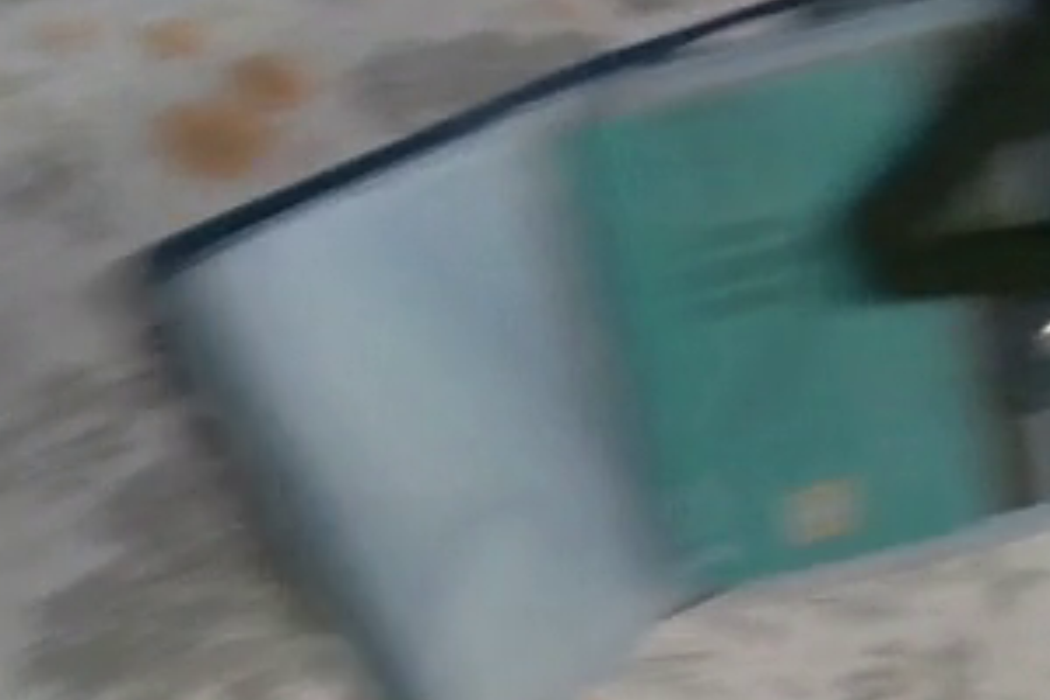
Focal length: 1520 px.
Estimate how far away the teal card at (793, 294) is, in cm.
25.9
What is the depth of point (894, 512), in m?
0.267
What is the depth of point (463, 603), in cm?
24.6
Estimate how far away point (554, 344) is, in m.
0.248
